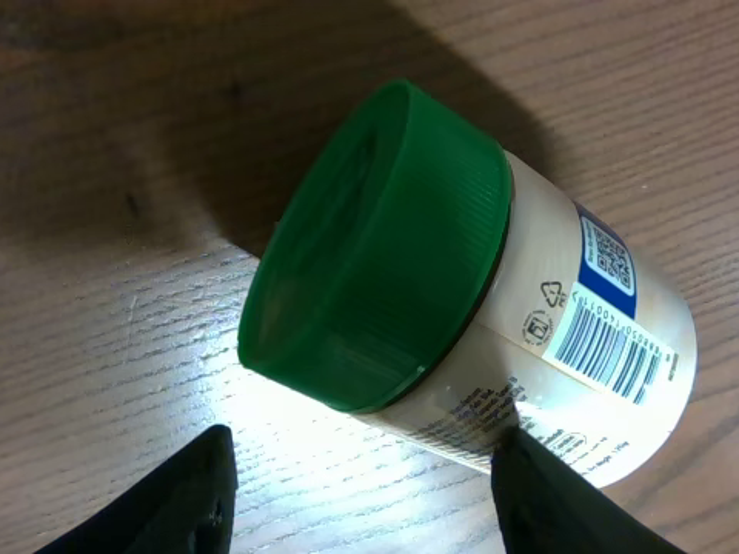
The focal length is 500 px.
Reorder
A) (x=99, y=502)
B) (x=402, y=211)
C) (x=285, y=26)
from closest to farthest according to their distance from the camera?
(x=402, y=211) → (x=285, y=26) → (x=99, y=502)

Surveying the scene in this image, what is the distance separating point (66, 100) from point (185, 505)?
9.4 cm

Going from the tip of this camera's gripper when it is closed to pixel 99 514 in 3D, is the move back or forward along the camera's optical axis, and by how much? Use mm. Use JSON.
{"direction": "back", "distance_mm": 32}

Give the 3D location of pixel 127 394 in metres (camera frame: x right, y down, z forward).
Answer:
(-0.068, 0.033, 0.137)

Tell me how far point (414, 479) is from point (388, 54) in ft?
0.447

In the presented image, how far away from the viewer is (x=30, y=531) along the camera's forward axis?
14.1cm

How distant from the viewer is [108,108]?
4.56 inches

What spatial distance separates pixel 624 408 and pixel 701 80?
0.118 meters

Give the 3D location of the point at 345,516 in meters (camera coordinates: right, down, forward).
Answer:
(-0.008, 0.082, 0.171)

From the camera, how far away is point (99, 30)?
0.111 m

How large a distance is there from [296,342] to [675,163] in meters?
0.145

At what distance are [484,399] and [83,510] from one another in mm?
127

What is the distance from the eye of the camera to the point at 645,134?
0.515 feet

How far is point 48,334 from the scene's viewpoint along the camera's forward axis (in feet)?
0.417

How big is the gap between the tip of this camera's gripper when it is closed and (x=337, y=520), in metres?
0.091

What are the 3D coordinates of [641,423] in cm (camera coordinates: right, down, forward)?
(5.5, 3.0, 10.1)

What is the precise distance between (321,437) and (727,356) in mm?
163

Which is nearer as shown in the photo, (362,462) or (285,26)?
(285,26)

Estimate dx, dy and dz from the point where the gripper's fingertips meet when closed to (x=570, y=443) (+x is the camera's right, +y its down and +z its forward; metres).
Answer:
(0.041, -0.002, 0.002)

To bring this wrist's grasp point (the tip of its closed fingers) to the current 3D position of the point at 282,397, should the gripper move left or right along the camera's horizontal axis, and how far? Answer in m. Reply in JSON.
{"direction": "left", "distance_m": 0.024}

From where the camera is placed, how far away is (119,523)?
62 millimetres

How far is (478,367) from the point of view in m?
0.086

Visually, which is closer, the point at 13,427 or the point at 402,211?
the point at 402,211

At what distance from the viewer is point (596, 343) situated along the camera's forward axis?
0.306ft

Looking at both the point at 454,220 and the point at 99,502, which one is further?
the point at 99,502

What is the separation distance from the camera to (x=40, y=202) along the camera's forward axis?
0.386ft

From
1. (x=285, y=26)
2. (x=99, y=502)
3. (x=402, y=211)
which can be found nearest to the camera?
(x=402, y=211)
